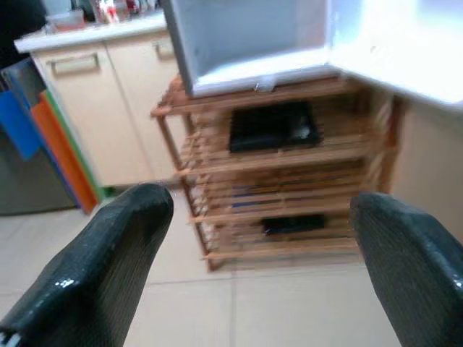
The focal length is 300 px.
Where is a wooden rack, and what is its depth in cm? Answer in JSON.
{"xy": [234, 189], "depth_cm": 101.7}
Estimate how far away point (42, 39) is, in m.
1.098
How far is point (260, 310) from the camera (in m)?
0.907
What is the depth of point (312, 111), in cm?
96.8
